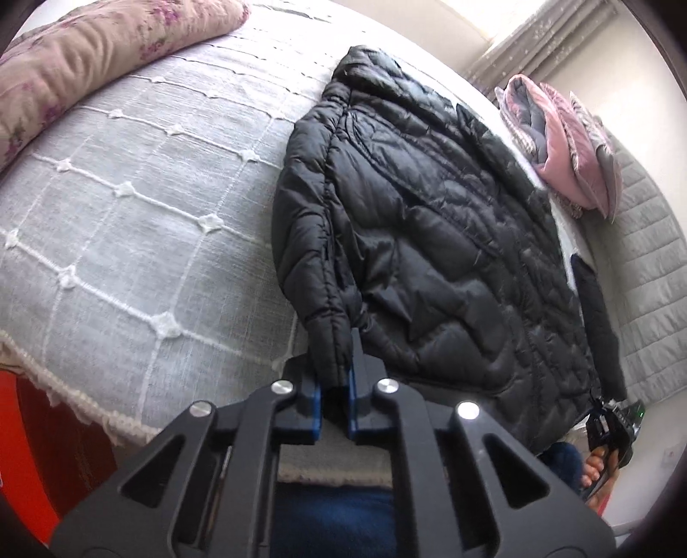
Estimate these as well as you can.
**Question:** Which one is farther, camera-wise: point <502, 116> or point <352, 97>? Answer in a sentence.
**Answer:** Point <502, 116> sits farther back.

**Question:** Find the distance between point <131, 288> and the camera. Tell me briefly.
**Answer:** Somewhere near 11.2 cm.

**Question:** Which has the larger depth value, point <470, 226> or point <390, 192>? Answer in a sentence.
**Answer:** Point <470, 226> lies farther out.

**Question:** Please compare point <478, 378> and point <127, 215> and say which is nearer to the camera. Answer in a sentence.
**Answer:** It looks like point <127, 215> is nearer.

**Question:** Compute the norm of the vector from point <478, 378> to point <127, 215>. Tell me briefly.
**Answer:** 26.0 cm

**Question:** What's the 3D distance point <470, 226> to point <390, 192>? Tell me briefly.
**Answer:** Roughly 9.7 cm in a straight line.

